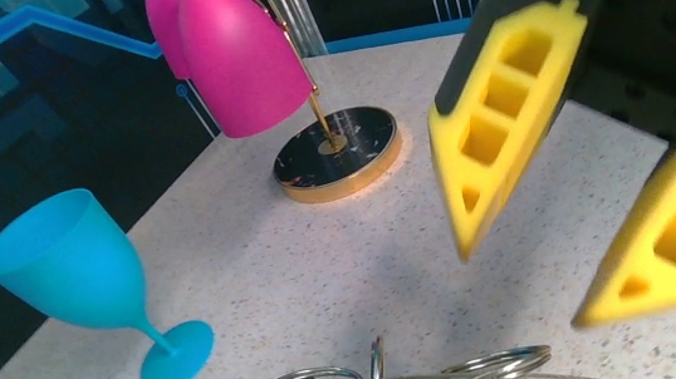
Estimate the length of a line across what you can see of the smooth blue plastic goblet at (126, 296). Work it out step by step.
True size ≈ 18.3 cm
Edges: (17, 218), (209, 355)
Apparent size = √((209 - 17)² + (355 - 218)²) = 236 px
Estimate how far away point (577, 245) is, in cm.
37.2
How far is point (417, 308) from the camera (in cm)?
38.4
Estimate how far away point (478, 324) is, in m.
0.355
